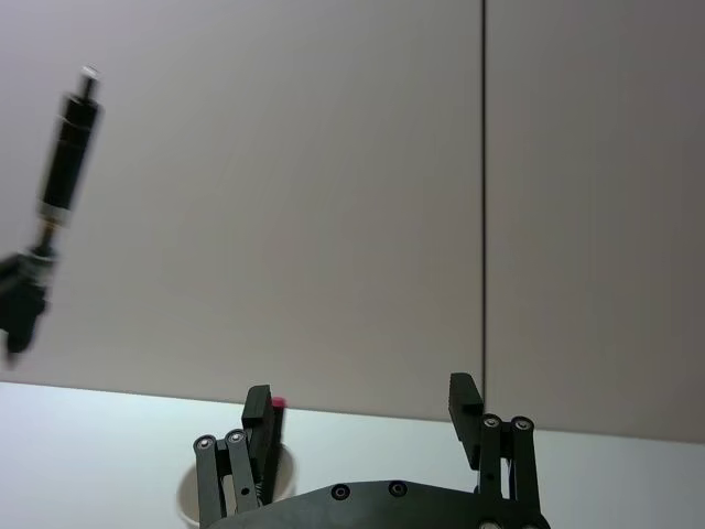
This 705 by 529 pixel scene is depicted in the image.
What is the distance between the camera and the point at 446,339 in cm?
49.6

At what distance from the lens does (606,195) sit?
40.3 centimetres

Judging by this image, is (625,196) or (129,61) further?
(129,61)

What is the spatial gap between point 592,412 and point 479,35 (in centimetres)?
41.0

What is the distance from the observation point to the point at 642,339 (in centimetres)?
43.6

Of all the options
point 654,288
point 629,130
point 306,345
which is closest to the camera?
point 629,130

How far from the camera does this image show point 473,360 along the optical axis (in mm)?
496

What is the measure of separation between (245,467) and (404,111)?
0.378 meters

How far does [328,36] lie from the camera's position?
0.427 meters

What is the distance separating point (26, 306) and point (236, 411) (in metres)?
0.442

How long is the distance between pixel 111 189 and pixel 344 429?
42.3 centimetres

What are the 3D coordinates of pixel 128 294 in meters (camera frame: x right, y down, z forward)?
(-0.309, 0.041, 0.600)

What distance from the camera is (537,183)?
1.368ft

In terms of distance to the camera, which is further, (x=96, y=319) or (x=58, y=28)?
(x=96, y=319)

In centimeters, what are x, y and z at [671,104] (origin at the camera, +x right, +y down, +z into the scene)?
(27.3, -13.7, 36.6)

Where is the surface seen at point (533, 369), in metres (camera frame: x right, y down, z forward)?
(0.203, 0.116, 0.479)

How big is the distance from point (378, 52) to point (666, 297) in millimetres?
367

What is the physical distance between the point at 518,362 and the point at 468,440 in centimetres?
37.3

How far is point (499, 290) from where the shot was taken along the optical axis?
0.461 m

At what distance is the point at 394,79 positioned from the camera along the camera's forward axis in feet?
1.389

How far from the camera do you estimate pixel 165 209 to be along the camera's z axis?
54.1cm

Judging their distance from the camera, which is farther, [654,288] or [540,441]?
[540,441]

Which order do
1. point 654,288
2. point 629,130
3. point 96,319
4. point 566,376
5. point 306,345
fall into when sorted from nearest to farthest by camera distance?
point 629,130 → point 654,288 → point 566,376 → point 306,345 → point 96,319
